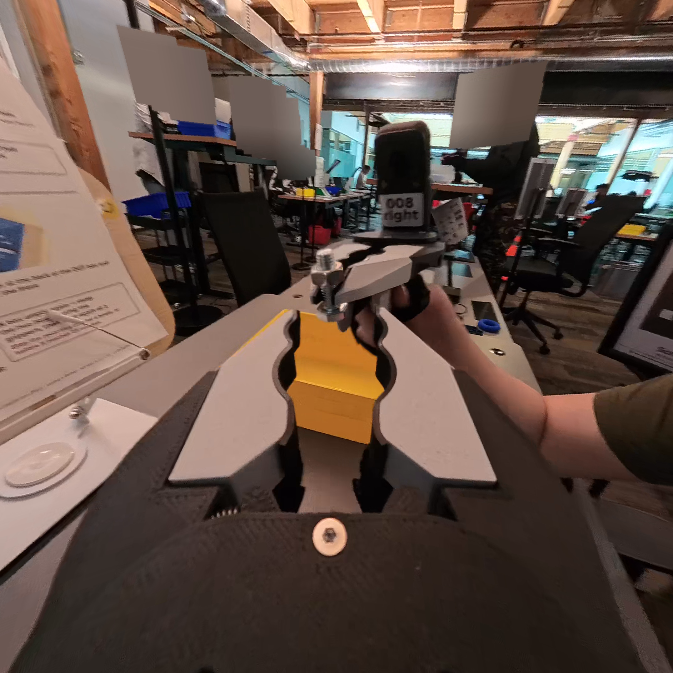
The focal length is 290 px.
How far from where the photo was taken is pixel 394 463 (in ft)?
0.228

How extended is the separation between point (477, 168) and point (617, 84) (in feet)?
17.011

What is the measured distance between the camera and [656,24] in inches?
145.82

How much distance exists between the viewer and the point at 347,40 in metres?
4.877

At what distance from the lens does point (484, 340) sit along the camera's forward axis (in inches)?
29.80

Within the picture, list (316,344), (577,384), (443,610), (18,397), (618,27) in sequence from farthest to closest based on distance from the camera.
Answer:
1. (618,27)
2. (577,384)
3. (316,344)
4. (18,397)
5. (443,610)

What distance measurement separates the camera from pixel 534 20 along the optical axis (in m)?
4.188

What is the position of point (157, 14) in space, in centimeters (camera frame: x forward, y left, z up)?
(398.9, 246.3, 446.1)

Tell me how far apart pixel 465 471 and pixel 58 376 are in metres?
0.374

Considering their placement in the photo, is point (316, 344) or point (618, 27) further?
point (618, 27)

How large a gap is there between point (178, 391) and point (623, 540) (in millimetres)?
742

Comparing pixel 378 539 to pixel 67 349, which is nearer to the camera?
pixel 378 539

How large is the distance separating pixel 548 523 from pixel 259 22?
6054 mm

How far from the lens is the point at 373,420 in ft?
0.250

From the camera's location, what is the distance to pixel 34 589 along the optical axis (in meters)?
0.264

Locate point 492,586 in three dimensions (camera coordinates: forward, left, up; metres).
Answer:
(0.044, -0.024, -0.038)

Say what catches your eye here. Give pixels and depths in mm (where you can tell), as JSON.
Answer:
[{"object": "instruction board", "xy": [51, 253], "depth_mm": 295}, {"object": "bolt", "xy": [327, 290], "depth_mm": 148}, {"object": "grey table", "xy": [204, 364]}, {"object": "blue ring", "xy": [488, 325]}]

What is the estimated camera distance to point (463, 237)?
2.879 m
